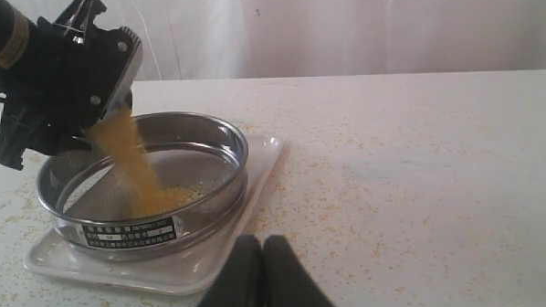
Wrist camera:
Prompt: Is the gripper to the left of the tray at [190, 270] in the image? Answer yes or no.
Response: no

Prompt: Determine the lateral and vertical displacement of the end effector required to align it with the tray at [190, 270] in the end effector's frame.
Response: left: 5.1 cm and down: 15.2 cm

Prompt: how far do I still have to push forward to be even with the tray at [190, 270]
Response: around 21.9 cm

